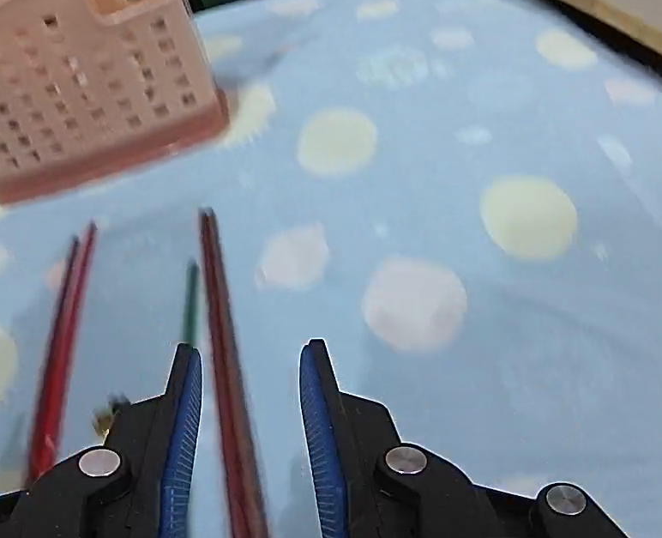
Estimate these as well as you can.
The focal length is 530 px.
Q1. Which has the larger depth value, pixel (550, 366) or pixel (251, 135)?
A1. I think pixel (251, 135).

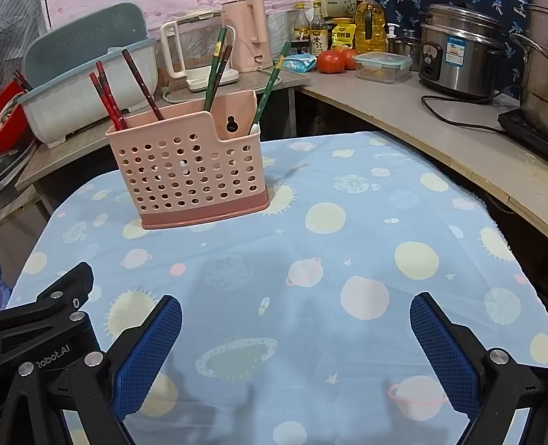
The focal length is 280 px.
Q2. Which has the larger depth value, pixel (397, 355) or pixel (359, 194)?
A2. I think pixel (359, 194).

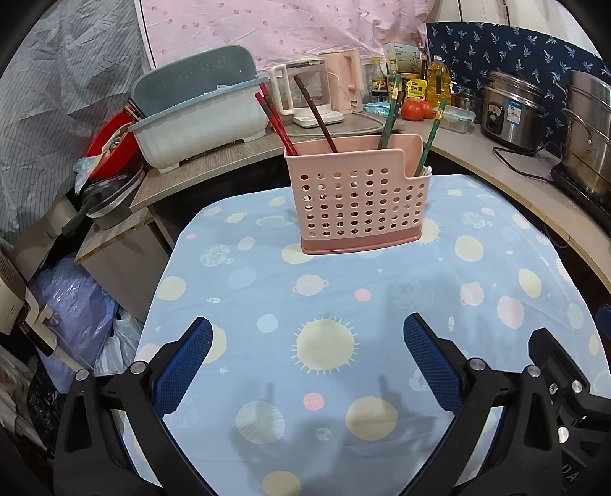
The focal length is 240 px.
Q3. Which has the larger depth value, pixel (339, 72) or pixel (228, 248)?
A3. I think pixel (339, 72).

